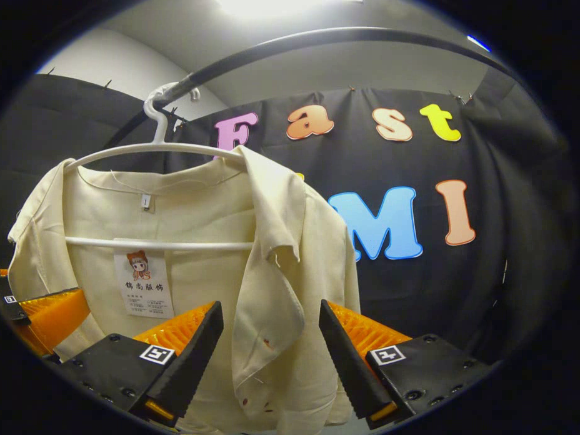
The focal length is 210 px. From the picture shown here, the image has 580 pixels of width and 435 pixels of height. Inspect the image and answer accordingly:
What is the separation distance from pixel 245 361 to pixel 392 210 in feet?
2.413

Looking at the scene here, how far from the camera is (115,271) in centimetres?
12.3

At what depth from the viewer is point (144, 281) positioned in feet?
0.446

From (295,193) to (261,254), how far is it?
62 mm

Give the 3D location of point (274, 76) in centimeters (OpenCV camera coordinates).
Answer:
(-12.5, -179.0, 170.5)

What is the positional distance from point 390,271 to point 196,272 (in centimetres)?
71.4

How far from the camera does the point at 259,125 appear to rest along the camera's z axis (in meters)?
0.927

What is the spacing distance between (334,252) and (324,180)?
662 mm

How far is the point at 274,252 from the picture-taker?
0.127m

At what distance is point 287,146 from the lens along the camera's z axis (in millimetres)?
864

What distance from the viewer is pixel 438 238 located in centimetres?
61.9

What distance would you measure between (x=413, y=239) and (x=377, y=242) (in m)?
0.147

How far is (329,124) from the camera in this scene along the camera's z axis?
82.5 centimetres

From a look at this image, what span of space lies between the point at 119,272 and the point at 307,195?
0.624 feet

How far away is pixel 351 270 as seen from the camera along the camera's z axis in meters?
0.185

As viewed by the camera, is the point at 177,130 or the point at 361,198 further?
the point at 177,130

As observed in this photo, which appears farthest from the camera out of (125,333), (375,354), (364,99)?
(364,99)

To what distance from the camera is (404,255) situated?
2.150 feet

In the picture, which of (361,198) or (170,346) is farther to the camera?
(361,198)

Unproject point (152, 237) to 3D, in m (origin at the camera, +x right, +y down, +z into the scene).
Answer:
(-0.120, 0.019, 0.144)

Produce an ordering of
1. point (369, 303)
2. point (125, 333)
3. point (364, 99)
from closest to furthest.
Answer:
1. point (125, 333)
2. point (369, 303)
3. point (364, 99)

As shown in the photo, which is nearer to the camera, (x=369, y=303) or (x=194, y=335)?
(x=194, y=335)

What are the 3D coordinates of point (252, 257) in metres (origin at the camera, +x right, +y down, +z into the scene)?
(-0.026, 0.032, 0.134)
